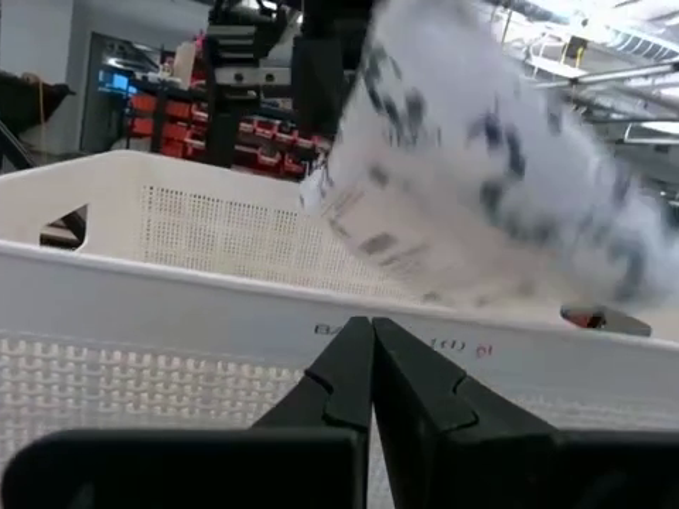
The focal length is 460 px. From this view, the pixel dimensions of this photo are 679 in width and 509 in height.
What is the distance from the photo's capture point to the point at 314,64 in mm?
274

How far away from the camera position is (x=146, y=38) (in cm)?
426.4

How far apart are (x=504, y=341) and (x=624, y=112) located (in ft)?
18.36

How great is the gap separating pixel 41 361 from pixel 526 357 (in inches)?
5.51

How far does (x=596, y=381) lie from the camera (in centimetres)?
15.4

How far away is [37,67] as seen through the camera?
14.257ft

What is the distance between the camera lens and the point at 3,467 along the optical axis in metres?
0.12

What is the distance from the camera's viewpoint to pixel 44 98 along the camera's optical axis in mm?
4381

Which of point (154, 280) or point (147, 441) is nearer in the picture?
point (147, 441)

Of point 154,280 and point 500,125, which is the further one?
point 500,125

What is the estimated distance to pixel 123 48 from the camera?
4.29 meters

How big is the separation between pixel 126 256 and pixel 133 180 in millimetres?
60

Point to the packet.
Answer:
(491,191)

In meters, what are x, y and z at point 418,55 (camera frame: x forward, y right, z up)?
(0.134, 0.023, 0.058)

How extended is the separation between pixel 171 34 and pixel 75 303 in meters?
4.88

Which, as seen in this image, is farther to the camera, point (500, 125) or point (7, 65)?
point (7, 65)

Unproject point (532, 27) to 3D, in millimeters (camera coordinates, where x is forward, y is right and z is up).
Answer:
(4005, 1681, 1983)

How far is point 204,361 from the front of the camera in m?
0.12
